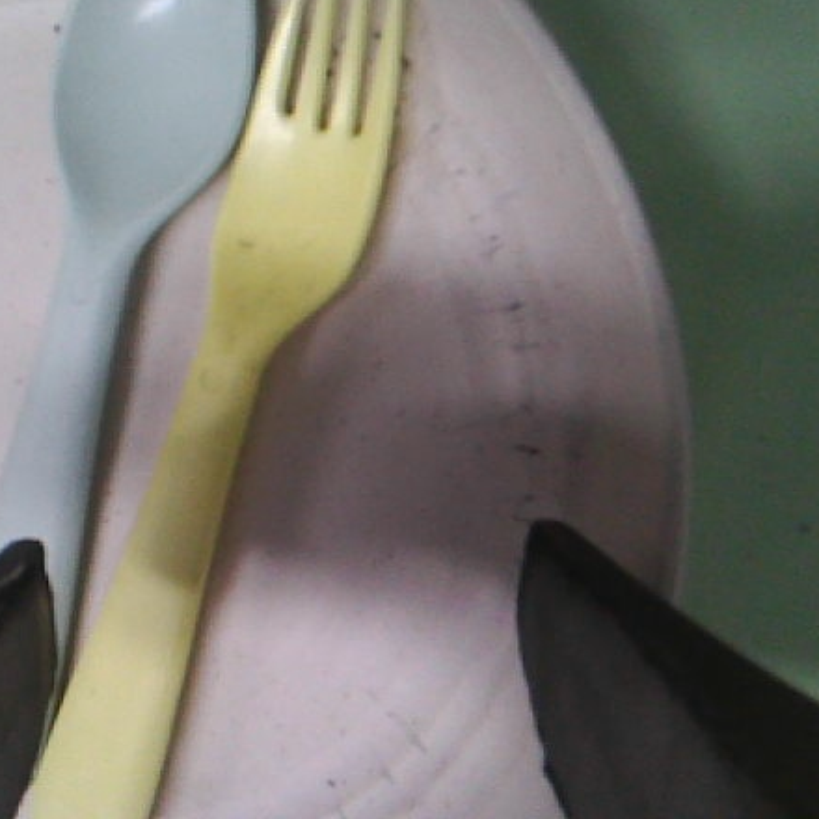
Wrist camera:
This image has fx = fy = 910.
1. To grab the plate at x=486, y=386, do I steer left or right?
Right.
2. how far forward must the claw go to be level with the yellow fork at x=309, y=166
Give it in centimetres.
Roughly 4 cm.
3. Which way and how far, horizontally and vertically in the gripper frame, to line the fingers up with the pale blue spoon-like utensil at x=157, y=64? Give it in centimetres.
Left by 2 cm, then up by 6 cm.
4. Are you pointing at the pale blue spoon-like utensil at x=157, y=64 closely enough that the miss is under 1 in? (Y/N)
N.
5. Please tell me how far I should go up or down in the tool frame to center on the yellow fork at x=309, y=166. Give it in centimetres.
Up by 5 cm.
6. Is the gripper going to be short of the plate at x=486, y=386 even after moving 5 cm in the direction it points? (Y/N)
N.
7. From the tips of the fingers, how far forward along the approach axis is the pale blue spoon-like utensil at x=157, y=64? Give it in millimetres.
Roughly 48 mm.
